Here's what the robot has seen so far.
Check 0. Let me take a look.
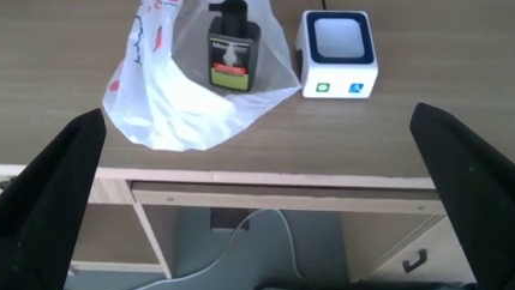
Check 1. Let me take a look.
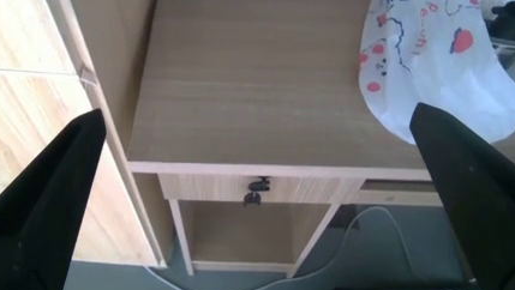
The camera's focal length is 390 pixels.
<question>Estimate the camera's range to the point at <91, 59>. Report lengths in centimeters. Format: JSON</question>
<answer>{"result_cm": 40.9}</answer>
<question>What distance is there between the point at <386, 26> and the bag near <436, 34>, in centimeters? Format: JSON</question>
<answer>{"result_cm": 7.7}</answer>
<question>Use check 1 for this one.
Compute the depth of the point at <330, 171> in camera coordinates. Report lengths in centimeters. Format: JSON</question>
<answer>{"result_cm": 50.5}</answer>
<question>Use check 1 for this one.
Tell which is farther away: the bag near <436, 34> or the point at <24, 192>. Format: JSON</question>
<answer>{"result": "bag near <436, 34>"}</answer>
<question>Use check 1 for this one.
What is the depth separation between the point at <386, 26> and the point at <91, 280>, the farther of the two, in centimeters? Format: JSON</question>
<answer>{"result_cm": 51.6}</answer>
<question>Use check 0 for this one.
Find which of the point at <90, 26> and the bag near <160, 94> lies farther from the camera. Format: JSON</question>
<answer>{"result": "point at <90, 26>"}</answer>
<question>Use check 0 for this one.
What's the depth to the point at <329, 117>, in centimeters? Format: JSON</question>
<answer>{"result_cm": 54.4}</answer>
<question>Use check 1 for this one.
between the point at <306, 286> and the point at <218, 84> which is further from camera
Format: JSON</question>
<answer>{"result": "point at <306, 286>"}</answer>
